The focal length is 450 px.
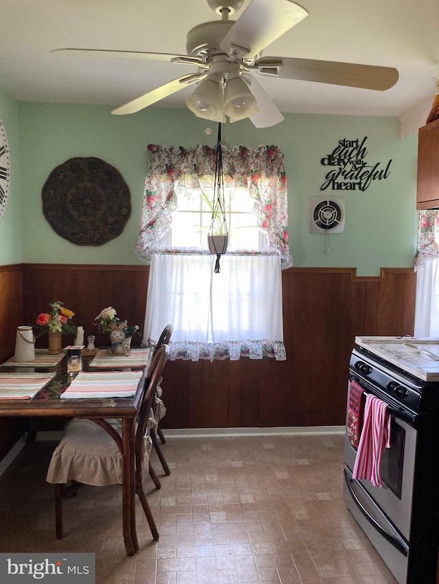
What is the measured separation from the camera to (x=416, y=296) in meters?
3.55

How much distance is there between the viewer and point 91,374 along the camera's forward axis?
258 centimetres

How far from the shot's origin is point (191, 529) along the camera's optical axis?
239cm

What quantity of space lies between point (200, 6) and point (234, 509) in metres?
2.51

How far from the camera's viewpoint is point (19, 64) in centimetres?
251

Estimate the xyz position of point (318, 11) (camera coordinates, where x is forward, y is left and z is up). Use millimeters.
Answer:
(1863, -407, 1155)

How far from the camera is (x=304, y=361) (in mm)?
3531

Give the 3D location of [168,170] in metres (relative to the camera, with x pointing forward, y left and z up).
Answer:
(3.25, 0.37, 0.87)

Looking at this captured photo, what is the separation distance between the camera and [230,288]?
11.0ft

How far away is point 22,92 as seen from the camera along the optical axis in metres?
2.98

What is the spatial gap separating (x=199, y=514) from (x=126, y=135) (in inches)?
100

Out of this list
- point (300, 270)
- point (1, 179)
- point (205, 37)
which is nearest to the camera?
point (205, 37)

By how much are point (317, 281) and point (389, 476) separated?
1.68m

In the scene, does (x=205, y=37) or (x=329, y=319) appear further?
(x=329, y=319)

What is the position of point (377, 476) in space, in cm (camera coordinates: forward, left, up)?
(207, -72, -84)

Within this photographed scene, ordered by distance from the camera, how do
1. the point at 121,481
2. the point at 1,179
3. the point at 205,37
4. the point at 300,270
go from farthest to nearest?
the point at 300,270 > the point at 1,179 > the point at 121,481 > the point at 205,37

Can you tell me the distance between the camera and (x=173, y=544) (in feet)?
7.43

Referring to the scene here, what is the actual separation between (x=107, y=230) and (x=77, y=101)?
0.91 metres

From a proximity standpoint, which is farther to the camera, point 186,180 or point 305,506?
point 186,180

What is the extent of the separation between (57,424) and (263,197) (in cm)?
227

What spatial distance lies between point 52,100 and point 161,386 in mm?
2189

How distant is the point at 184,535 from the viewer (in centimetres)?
234

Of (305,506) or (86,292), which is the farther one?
(86,292)
